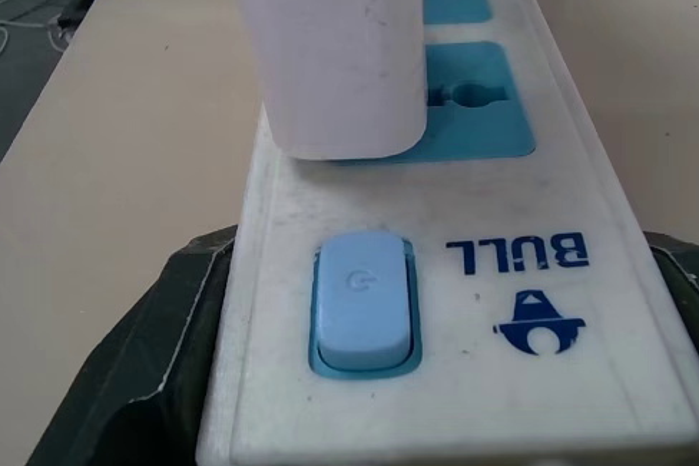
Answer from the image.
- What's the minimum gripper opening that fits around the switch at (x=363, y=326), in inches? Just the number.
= 0.4
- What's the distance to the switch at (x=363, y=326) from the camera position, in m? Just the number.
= 0.064
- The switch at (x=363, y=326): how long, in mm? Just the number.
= 17
